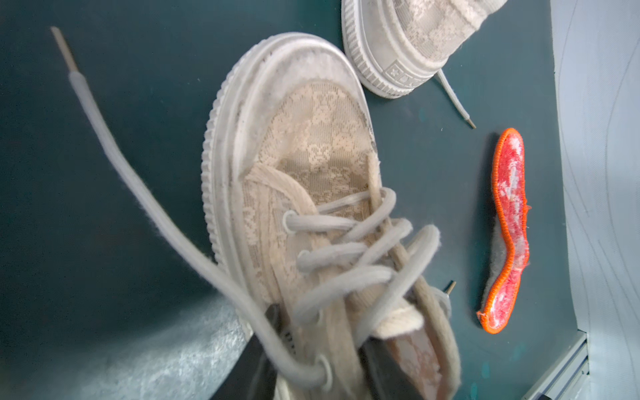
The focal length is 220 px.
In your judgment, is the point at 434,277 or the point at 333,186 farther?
the point at 434,277

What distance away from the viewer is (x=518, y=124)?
1.030 feet

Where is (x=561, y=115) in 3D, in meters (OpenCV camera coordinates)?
(0.452, -0.139, 0.414)

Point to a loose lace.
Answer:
[138,184]

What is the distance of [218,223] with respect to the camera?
0.10m

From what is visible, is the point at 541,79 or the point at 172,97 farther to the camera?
the point at 541,79

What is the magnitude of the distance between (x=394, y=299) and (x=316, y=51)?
0.386ft

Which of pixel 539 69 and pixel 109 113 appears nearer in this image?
pixel 109 113

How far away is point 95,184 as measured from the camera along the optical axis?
0.333 feet

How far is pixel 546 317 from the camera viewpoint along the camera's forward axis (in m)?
0.34

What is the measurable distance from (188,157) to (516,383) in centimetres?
44.3

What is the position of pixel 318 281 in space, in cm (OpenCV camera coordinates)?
(0.0, 2.8, 7.7)

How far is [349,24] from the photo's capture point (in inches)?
6.10

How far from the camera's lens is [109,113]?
0.10 metres

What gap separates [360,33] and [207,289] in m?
0.18

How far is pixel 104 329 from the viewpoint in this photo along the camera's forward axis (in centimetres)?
10.2

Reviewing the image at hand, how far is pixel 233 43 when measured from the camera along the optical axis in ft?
0.43

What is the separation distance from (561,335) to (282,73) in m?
0.57
